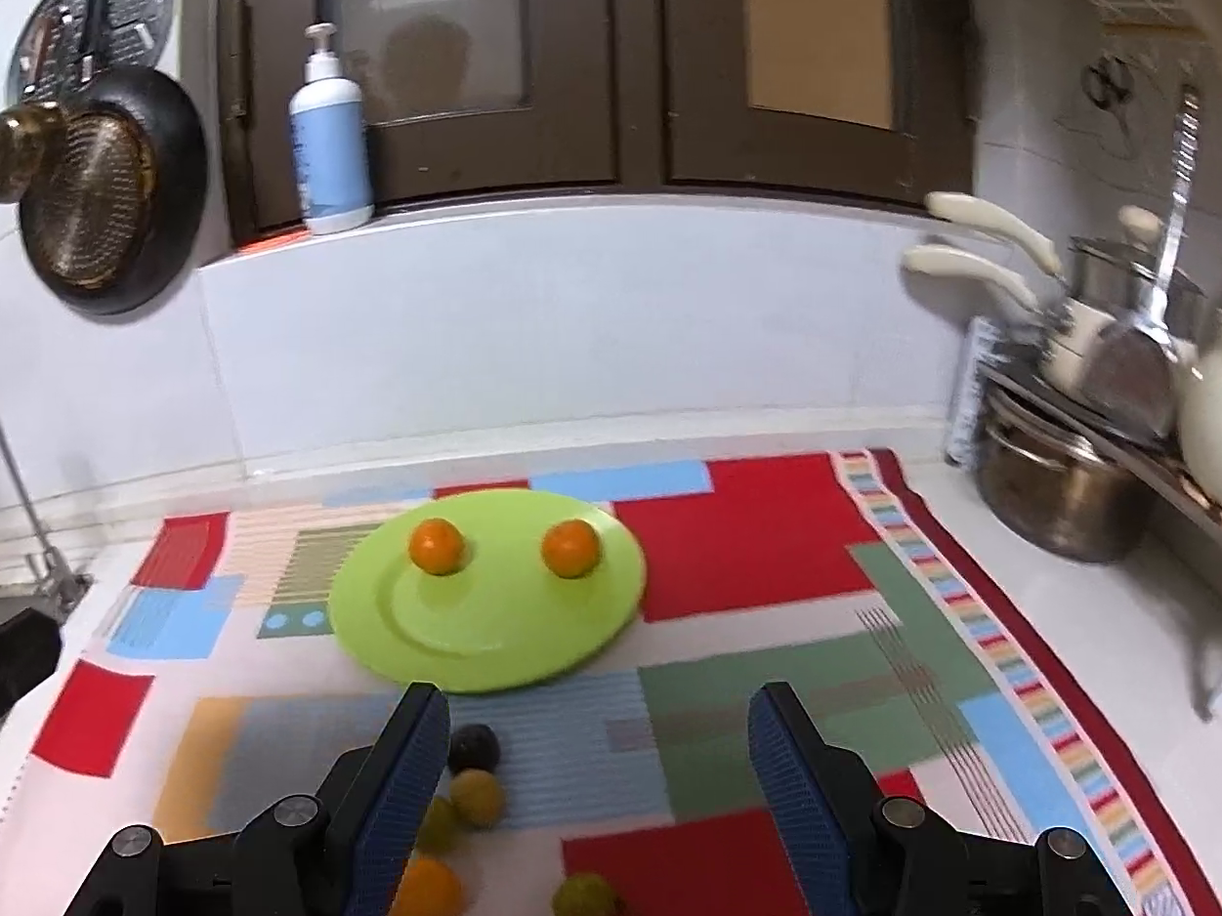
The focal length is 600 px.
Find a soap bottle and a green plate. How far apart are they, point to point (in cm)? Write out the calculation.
Soap bottle: pixel (326, 108), depth: about 34.5 cm
Green plate: pixel (500, 624), depth: about 38.7 cm
Offset in the image plane: about 41.5 cm
Depth offset = 38.7 - 34.5 = 4.2 cm
Straight-line distance = sqrt(offset in the image plane^2 + depth offset^2) = sqrt(41.5^2 + 4.2^2) = 41.7 cm
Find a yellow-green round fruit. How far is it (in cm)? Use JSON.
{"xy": [479, 800], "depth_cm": 26.0}
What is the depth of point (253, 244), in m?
0.429
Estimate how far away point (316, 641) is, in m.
0.379
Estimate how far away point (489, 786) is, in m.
0.266
